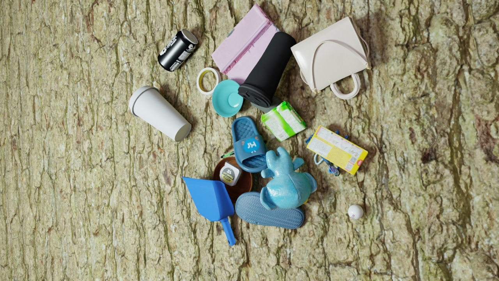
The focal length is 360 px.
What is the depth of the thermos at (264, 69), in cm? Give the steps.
Edges: (286, 33), (251, 102)
Real size across the view ≈ 22.7 cm
Apparent size = √((286 − 251)² + (102 − 33)²) = 77 px
Distance = focal length × real size / apparent size = 360 × 22.7 / 77 = 106.1 cm
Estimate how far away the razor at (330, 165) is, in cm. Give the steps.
Edges: (307, 138), (337, 176)
Real size across the view ≈ 13.9 cm
Apparent size = √((337 − 307)² + (176 − 138)²) = 48 px
Distance = focal length × real size / apparent size = 360 × 13.9 / 48 = 104.2 cm
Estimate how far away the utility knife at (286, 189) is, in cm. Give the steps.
Edges: (266, 188), (312, 188)
Real size across the view ≈ 14.2 cm
Apparent size = 312 − 266 = 46 px
Distance = focal length × real size / apparent size = 360 × 14.2 / 46 = 111.1 cm
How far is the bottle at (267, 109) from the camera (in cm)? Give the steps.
Edges: (254, 107), (280, 100)
Real size across the view ≈ 8.4 cm
Apparent size = √((280 − 254)² + (107 − 100)²) = 27 px
Distance = focal length × real size / apparent size = 360 × 8.4 / 27 = 112.0 cm
